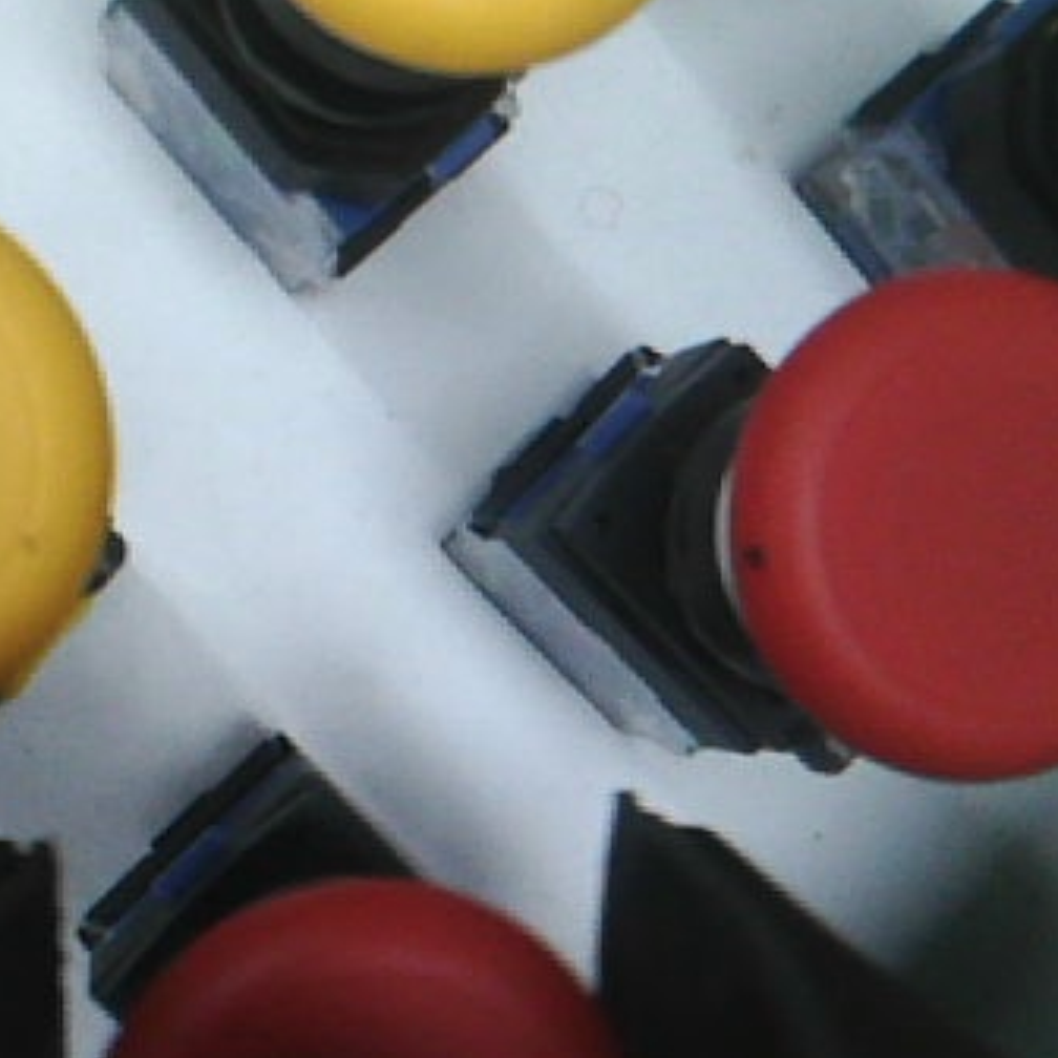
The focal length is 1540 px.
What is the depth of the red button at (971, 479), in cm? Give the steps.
Physical size ≈ 3.7 cm
Opposite edges: (971, 272), (971, 776)
Size in pixels = 776 - 272 = 504 px
Distance = focal length × physical size / size in pixels = 1540 × 3.7 / 504 = 11.3 cm
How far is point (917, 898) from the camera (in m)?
0.194
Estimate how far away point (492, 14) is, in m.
0.109
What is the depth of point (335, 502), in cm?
18.1
